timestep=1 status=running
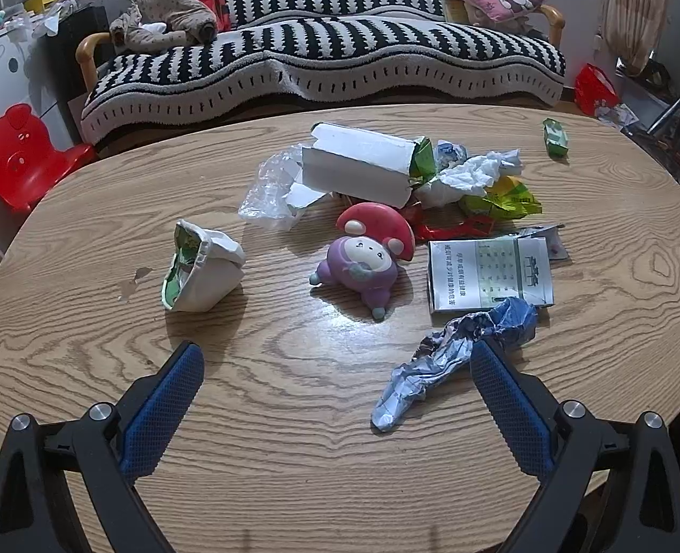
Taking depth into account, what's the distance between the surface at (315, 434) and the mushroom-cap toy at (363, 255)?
Around 125 mm.

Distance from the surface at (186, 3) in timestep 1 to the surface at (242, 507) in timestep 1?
About 1299 mm, straight-line.

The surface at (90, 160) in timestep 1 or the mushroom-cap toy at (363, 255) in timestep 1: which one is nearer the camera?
The mushroom-cap toy at (363, 255) in timestep 1 is closest.

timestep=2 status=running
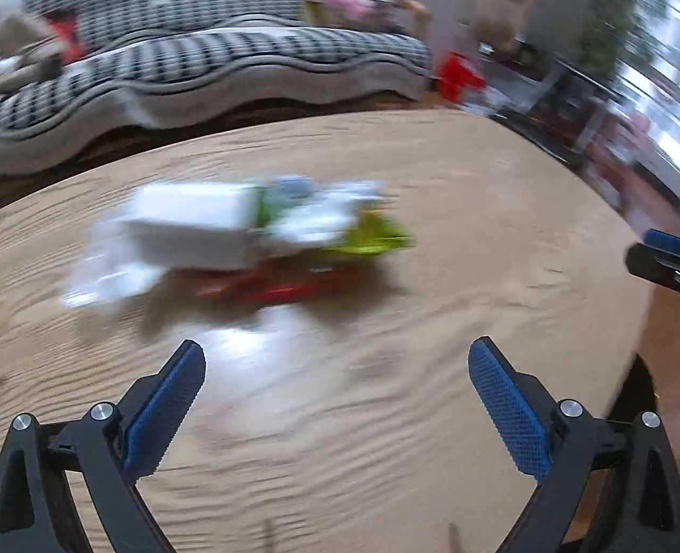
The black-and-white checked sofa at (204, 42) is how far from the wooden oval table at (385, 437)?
996 mm

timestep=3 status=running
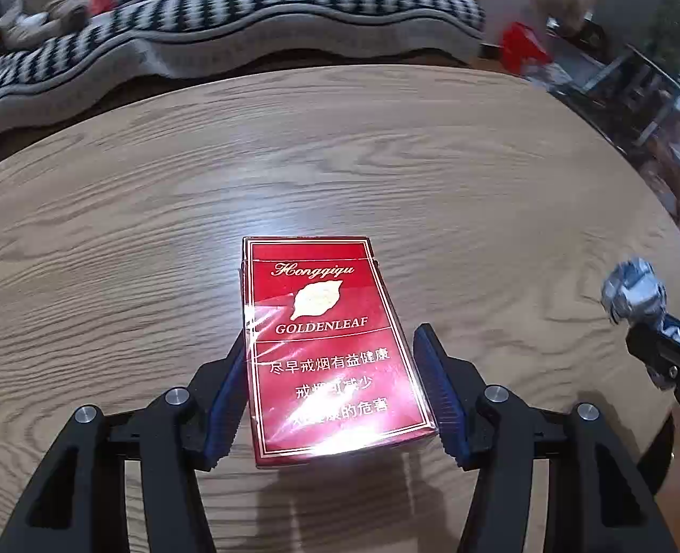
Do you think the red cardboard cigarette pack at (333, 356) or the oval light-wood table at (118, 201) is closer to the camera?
That would be the red cardboard cigarette pack.

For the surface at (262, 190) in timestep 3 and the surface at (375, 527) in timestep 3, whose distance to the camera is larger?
The surface at (262, 190) in timestep 3 is farther.

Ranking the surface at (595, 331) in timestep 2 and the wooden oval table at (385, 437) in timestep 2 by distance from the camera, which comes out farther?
The surface at (595, 331) in timestep 2, I'd say.

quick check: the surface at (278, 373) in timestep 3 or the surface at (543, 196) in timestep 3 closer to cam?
Should be the surface at (278, 373) in timestep 3.

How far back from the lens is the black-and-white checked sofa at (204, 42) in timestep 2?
694 mm, roughly.

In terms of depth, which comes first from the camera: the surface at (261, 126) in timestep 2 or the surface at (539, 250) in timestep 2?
The surface at (539, 250) in timestep 2 is closer.

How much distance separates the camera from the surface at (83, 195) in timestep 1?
About 363 mm.

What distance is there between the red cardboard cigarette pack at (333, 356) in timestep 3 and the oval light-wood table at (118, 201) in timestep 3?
About 234 mm apart.

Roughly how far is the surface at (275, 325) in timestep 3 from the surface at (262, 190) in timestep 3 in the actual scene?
Roughly 159 mm in a straight line.

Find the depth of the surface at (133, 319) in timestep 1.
241 mm.

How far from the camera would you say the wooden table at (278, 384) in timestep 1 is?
211 mm.

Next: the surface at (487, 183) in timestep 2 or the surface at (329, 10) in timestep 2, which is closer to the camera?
Going with the surface at (487, 183) in timestep 2.

